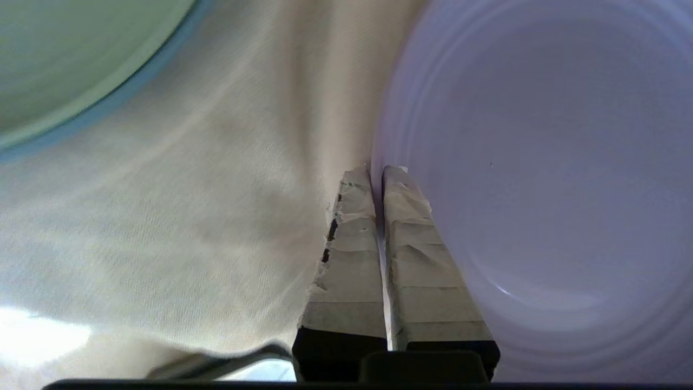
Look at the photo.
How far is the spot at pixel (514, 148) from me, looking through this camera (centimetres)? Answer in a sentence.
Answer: From the lens, the spot at pixel (514, 148) is about 17.5 centimetres away.
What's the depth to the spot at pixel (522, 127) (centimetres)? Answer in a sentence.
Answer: In camera coordinates, the spot at pixel (522, 127) has a depth of 17.8 centimetres.
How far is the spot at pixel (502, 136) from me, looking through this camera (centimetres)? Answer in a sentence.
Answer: The spot at pixel (502, 136) has a depth from the camera of 17.1 centimetres.
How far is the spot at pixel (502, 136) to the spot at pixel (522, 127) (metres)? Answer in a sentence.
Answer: Measured in 3D, the distance from the spot at pixel (502, 136) to the spot at pixel (522, 127) is 0.016 metres.
